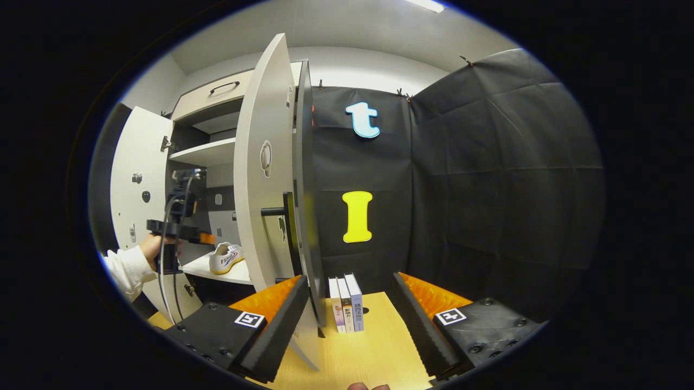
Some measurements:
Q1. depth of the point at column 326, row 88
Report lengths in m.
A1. Somewhere near 0.940 m.

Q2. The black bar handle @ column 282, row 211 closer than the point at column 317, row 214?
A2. yep

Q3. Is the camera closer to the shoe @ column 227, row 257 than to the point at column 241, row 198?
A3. nope

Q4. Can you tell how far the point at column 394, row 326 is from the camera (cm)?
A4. I'd estimate 51.6 cm.

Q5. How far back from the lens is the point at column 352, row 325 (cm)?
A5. Depth: 49.9 cm.

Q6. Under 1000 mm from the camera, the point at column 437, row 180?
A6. yep

